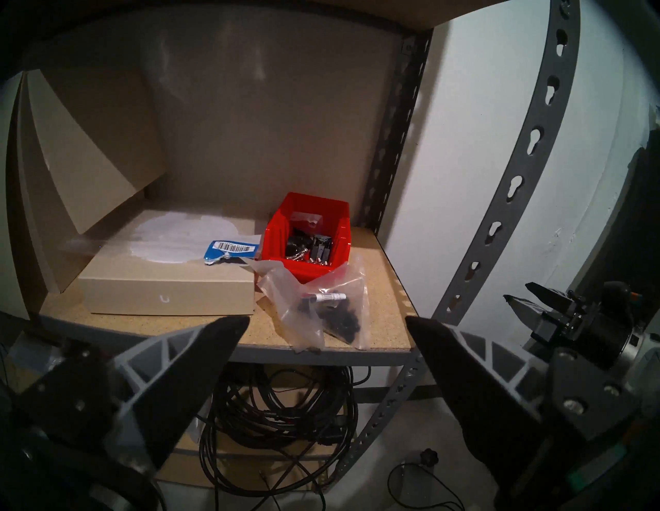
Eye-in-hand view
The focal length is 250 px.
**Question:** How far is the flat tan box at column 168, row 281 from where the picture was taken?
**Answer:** 230 millimeters.

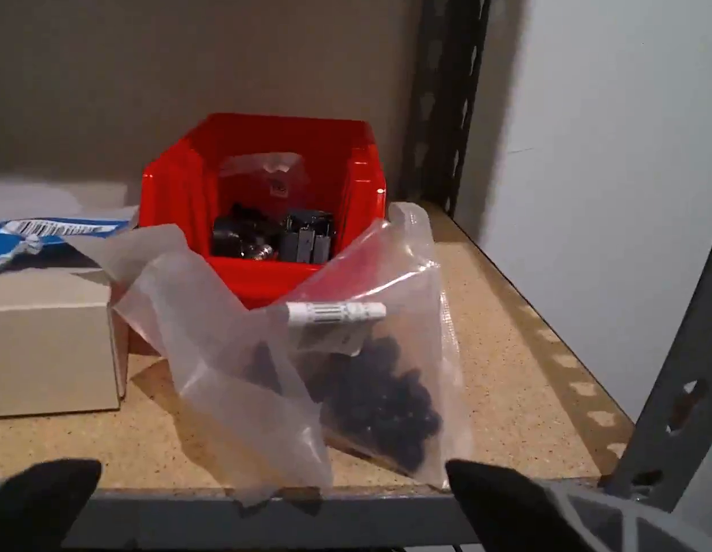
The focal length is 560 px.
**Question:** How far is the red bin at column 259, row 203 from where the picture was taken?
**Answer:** 332 millimeters.

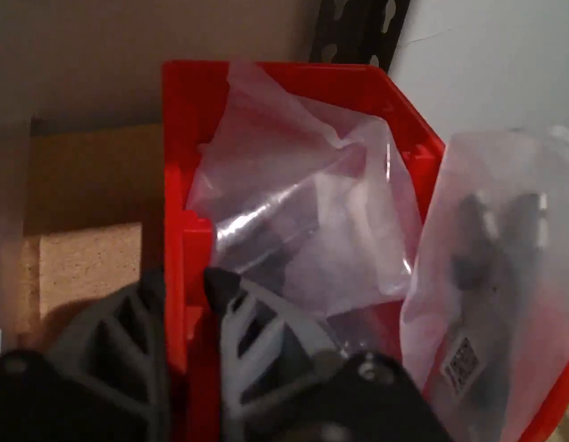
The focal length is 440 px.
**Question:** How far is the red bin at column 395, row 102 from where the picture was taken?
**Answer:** 185 millimeters.

